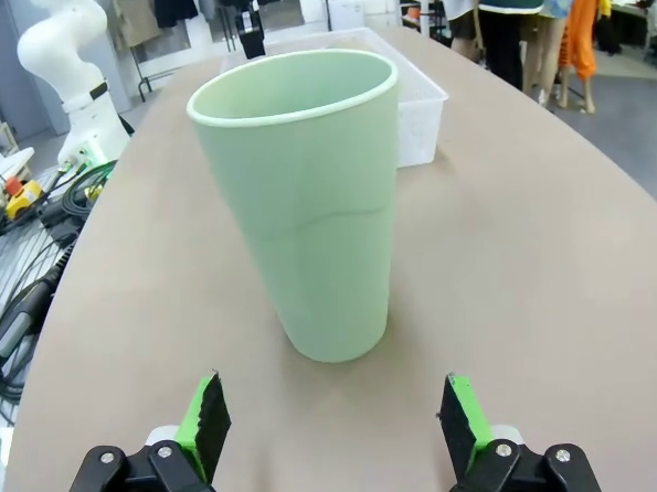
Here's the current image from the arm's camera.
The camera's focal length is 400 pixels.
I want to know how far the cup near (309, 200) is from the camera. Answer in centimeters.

Approximately 15 cm

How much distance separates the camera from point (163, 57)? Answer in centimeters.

Approximately 365 cm

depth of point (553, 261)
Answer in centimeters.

Approximately 27 cm

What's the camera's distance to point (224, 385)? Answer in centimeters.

Approximately 23 cm

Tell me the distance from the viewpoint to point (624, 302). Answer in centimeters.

Approximately 23 cm

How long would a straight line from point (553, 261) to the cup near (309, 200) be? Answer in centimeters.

Approximately 22 cm

